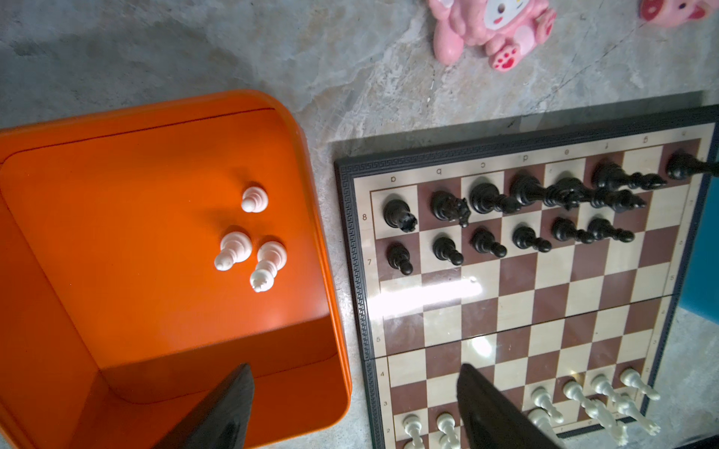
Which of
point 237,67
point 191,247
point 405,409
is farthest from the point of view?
point 405,409

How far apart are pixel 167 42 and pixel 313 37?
82 mm

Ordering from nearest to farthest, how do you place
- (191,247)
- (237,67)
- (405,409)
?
(237,67) < (191,247) < (405,409)

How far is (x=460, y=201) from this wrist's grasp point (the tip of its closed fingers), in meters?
0.102

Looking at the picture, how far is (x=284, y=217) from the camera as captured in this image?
0.174m

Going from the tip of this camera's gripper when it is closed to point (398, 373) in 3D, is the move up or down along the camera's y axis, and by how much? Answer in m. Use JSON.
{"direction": "down", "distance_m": 0.060}

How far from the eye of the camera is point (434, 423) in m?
0.230

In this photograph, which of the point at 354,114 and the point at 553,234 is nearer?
the point at 354,114

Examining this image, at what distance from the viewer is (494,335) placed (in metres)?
0.210

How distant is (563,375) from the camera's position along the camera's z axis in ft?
0.765

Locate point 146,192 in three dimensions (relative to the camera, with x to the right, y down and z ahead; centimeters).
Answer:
(-13.1, -2.3, 15.9)

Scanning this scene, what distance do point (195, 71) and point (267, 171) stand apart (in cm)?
6.5

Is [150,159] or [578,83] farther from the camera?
[578,83]

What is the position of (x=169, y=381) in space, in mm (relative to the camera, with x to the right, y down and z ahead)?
(-144, 110, 197)

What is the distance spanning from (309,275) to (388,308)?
2.47 inches

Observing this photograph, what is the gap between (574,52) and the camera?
0.566 ft

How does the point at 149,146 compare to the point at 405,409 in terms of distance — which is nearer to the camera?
the point at 149,146

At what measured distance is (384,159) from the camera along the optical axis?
161 mm

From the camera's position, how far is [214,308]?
18.5 centimetres

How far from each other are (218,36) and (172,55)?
29 mm

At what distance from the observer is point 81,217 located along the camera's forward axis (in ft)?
0.518

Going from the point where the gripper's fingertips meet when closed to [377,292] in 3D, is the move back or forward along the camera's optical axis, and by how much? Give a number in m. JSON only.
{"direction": "forward", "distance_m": 0.091}

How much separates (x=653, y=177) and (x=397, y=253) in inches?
6.29

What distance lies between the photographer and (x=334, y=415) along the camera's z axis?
15.9cm

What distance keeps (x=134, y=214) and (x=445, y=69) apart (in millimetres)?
219

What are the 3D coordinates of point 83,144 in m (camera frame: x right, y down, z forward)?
(-0.159, -0.048, 0.148)

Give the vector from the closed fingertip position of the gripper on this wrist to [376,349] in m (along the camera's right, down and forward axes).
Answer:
(0.018, 0.036, 0.105)
